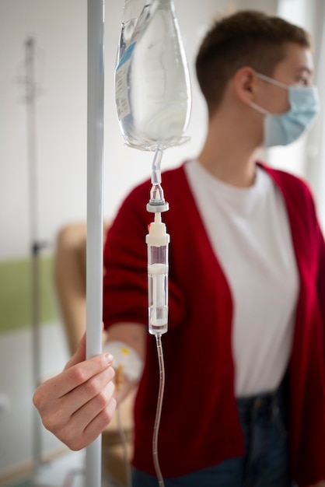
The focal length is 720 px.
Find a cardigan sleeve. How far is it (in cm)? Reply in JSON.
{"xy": [132, 267], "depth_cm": 144.4}
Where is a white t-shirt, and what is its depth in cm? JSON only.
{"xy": [253, 272], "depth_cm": 154.4}
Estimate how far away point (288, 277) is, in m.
1.554
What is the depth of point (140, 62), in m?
0.993
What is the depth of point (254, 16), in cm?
158.3
